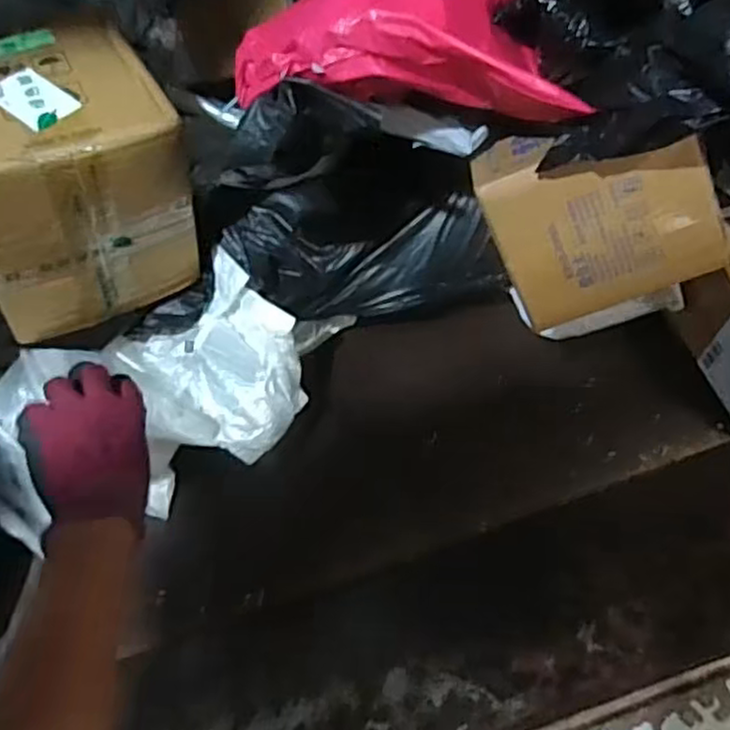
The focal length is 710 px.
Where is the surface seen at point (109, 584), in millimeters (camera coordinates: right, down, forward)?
(-152, 126, 468)

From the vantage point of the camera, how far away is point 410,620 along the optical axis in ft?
1.970

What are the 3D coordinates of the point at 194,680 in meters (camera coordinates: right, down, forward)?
(-0.129, 0.237, 0.610)

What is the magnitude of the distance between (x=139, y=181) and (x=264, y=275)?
15.8 centimetres

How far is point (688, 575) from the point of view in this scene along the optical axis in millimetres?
551

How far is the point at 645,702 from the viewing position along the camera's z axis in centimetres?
49.3

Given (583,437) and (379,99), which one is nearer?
(379,99)

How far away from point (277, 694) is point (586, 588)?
24.5 centimetres

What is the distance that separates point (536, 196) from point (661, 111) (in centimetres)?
10.6

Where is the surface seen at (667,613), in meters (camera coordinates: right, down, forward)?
(0.220, 0.174, 0.533)

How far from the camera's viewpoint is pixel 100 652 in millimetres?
445

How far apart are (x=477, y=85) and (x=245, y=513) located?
1.455 feet

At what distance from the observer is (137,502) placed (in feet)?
1.790

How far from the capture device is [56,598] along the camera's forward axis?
446 millimetres

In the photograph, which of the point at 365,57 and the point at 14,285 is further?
the point at 14,285

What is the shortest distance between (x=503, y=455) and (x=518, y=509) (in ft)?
0.182

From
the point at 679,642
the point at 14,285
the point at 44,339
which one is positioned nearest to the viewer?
the point at 679,642

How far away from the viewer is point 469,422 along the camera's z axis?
721 millimetres

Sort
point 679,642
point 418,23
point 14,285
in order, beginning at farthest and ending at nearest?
point 14,285, point 679,642, point 418,23

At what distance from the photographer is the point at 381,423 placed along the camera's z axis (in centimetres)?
73.1

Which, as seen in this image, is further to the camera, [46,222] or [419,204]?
[419,204]

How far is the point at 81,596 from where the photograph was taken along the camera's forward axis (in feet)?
1.489

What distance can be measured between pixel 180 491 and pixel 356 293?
251 mm
